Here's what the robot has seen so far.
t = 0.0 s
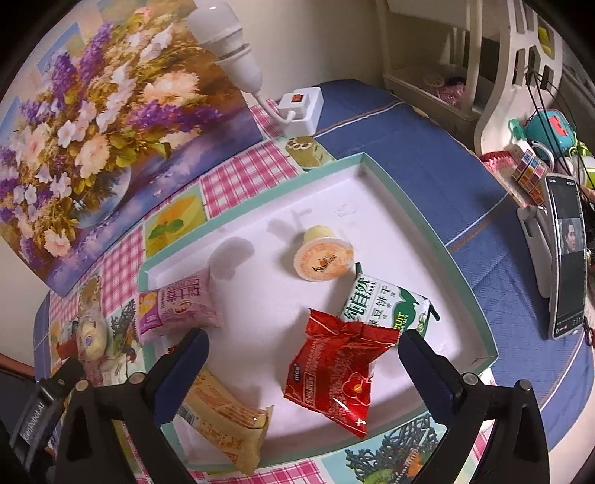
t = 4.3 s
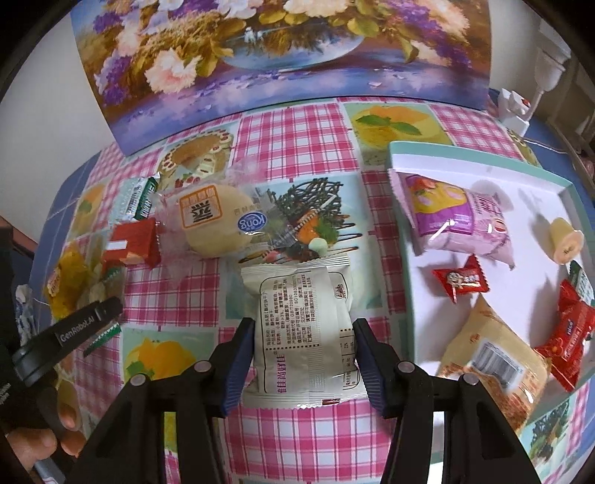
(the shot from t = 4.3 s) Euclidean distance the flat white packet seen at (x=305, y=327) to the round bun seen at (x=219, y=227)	3.4 inches
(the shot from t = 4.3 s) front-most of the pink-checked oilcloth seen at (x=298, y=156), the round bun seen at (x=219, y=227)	the round bun
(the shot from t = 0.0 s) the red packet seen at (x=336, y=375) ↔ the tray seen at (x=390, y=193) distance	6.7 inches
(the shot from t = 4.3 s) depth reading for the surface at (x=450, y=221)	4.4 inches
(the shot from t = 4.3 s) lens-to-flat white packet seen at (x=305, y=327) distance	4.2 inches
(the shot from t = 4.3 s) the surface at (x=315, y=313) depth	4.3 inches
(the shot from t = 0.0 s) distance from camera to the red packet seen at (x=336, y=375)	5.1 inches
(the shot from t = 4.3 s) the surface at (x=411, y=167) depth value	6.7 inches
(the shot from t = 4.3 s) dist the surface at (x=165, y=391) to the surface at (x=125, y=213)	8.3 inches
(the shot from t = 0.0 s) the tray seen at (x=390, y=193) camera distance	8.0 inches
